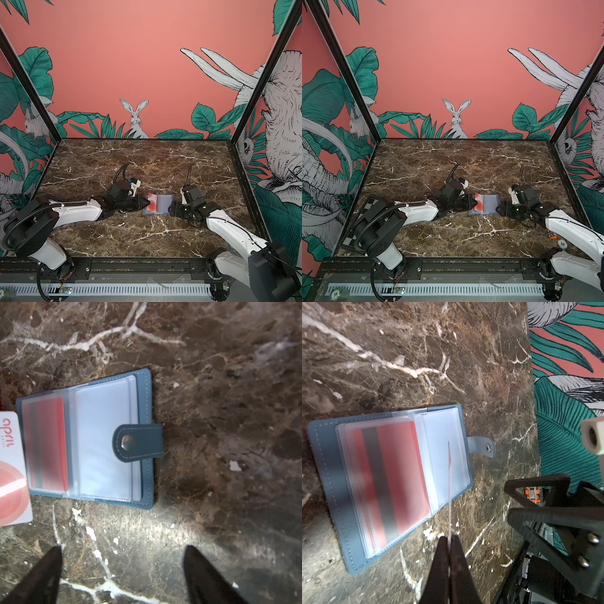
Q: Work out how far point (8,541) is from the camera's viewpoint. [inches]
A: 7.9
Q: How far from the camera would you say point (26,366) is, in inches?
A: 6.9
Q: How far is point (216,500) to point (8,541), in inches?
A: 10.4
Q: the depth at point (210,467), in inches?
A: 5.1
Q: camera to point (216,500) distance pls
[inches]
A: 5.1
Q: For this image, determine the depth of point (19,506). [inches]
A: 4.7
